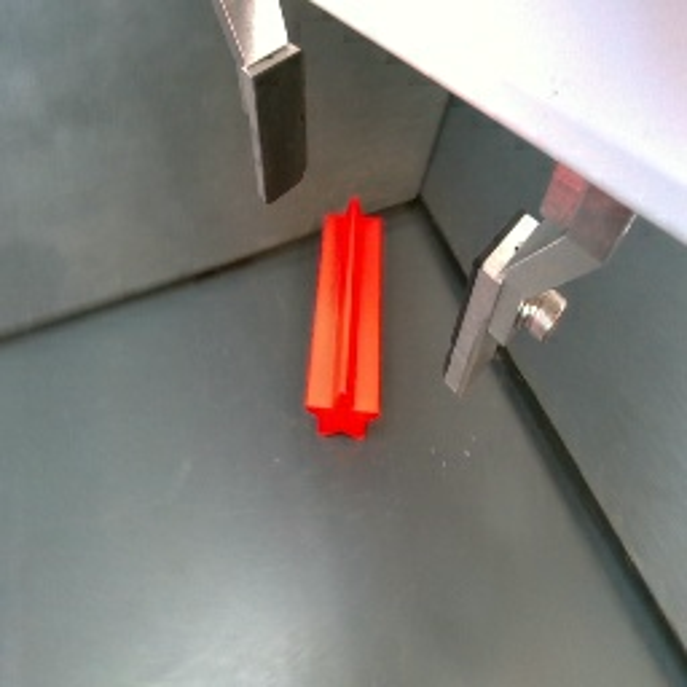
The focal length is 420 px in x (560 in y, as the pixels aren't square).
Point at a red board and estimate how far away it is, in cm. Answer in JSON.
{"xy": [342, 393], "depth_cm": 18.9}
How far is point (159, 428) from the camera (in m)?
0.213
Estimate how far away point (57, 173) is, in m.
0.224
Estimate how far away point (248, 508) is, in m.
0.196
